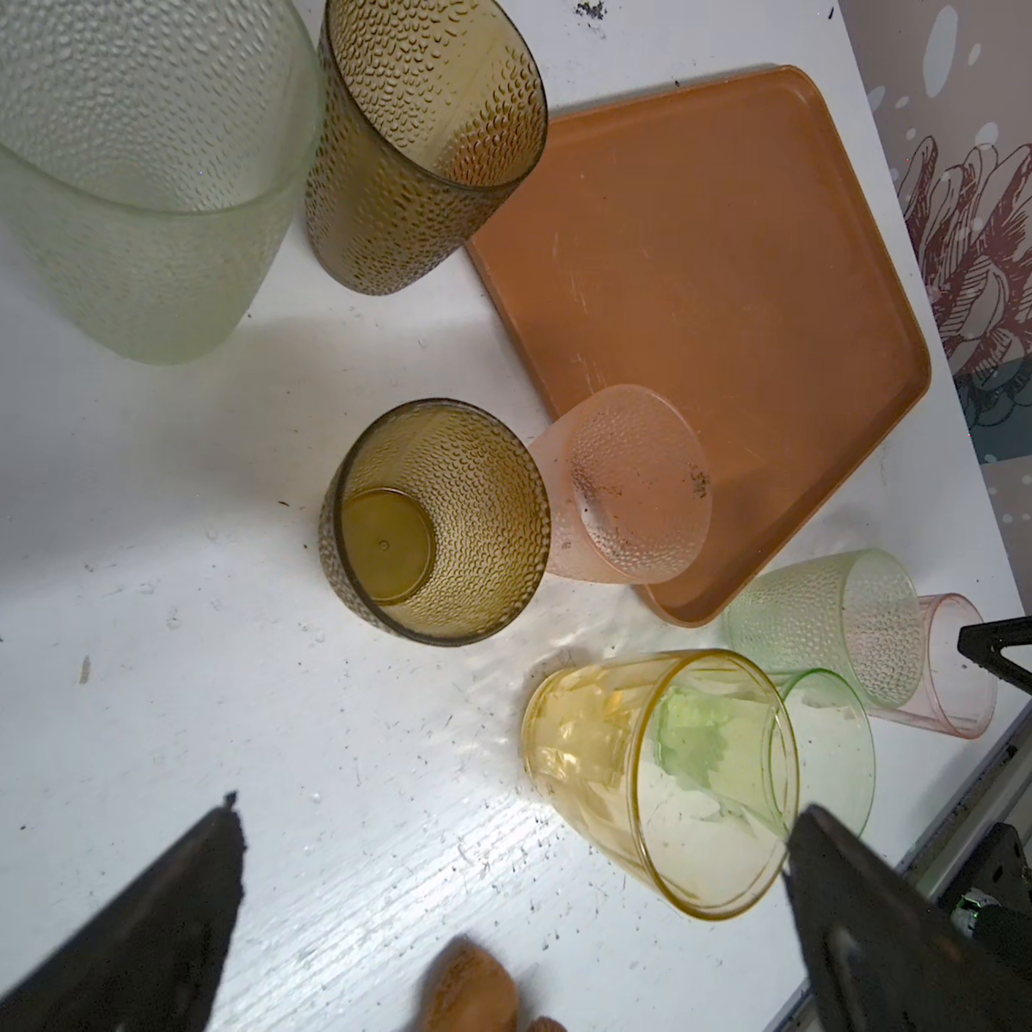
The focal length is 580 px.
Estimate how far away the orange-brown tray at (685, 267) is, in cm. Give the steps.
Actual span ~ 27.7 cm
Edge pixels: (610, 105), (813, 512)
Apparent span = sqrt((813 - 610)**2 + (512 - 105)**2) = 455 px
Distance = focal length * actual span / apparent span = 580 * 27.7 / 455 = 35.3 cm
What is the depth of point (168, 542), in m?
0.212
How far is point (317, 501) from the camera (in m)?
0.240
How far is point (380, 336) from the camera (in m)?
0.265
